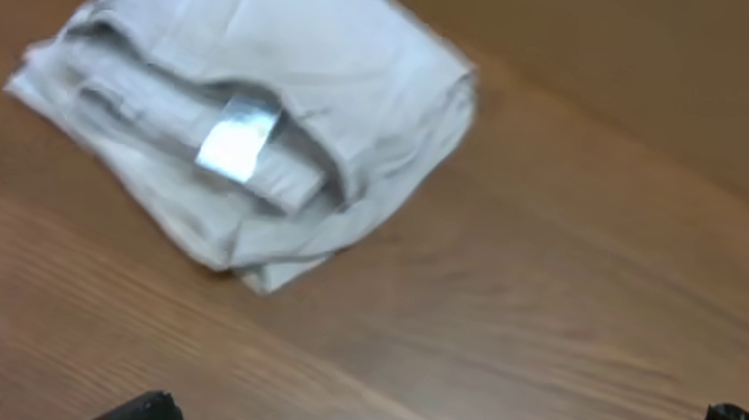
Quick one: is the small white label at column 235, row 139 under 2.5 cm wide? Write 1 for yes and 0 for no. 0
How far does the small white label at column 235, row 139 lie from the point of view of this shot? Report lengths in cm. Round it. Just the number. 38
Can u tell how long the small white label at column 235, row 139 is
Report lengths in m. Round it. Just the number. 0.07
